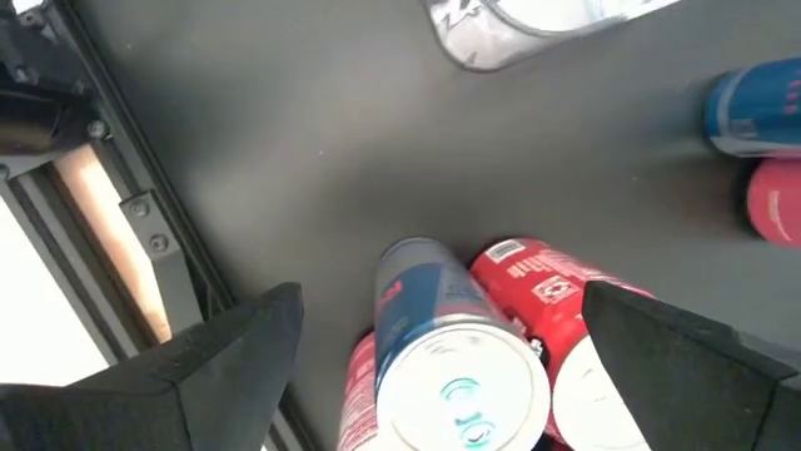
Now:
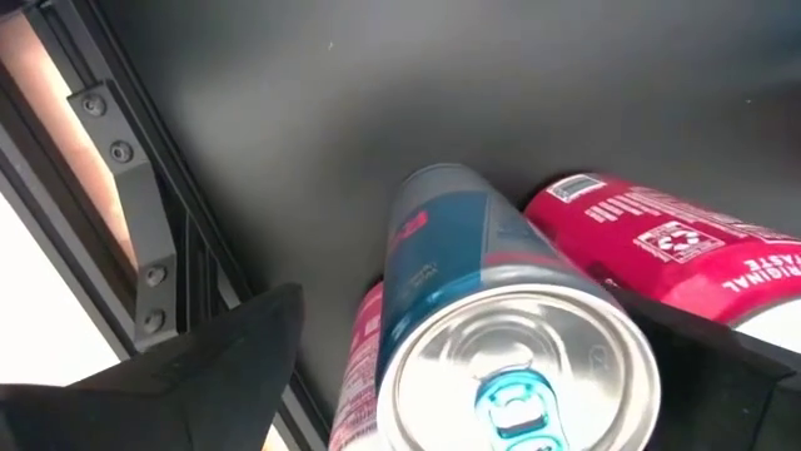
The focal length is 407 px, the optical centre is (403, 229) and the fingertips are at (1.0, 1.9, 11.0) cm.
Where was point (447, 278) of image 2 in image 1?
[414, 325]
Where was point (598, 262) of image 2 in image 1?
[510, 305]
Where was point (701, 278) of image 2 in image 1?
[565, 313]
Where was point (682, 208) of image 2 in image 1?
[566, 266]
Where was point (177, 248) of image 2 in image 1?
[202, 316]
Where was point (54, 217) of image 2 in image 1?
[94, 293]
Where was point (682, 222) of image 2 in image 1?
[562, 276]
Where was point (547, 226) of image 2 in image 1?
[483, 279]
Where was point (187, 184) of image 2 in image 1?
[206, 264]
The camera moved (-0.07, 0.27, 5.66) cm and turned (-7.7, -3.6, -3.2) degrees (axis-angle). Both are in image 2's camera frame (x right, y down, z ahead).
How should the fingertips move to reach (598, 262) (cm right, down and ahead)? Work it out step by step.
Match in image 1: (510, 305)
Lens distortion: small
Corrected for the turn = (510, 305) rotated by (7.7, 3.6, 3.2) degrees = (533, 257)
Disparity in x = 533 - 598 = -65 px
Pixels from centre = 533 - 403 = 130 px
Depth = (focal length * move right - pixels from centre * move ahead) / disparity = (407 * (-0.07) - 130 * 5.66) / (-65) = (-28.49 - 735.8) / (-65) = -764.29 / (-65) = 11.8 cm
Right of the camera = (x - centre x) * depth / focal length = (598 - 403) * 11.8 / 407 = 5.7 cm
Down from the camera = (y - centre y) * depth / focal length = (262 - 229) * 11.8 / 407 = 1.0 cm
Offset = (right, down, depth) - fingertips = (5.7, 1.0, 11.8) - (1.0, 1.9, 11.0) = (4.7, -0.9, 0.8) cm
Between the fingers? maybe
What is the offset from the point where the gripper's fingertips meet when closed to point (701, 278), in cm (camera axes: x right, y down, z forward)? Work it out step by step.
Match in image 1: (565, 313)
Lens distortion: small
Corrected for the turn = (565, 313) rotated by (7.7, 3.6, 3.2) degrees = (588, 268)
Disparity in x = 588 - 701 = -113 px
Pixels from centre = 588 - 403 = 185 px
Depth = (focal length * move right - pixels from centre * move ahead) / disparity = (407 * (-0.07) - 185 * 5.66) / (-113) = (-28.49 - 1047.1) / (-113) = -1075.59 / (-113) = 9.5 cm
Right of the camera = (x - centre x) * depth / focal length = (701 - 403) * 9.5 / 407 = 7.0 cm
Down from the camera = (y - centre y) * depth / focal length = (278 - 229) * 9.5 / 407 = 1.1 cm
Offset = (right, down, depth) - fingertips = (7.0, 1.1, 9.5) - (1.0, 1.9, 11.0) = (6.0, -0.8, -1.5) cm
Between the fingers? no
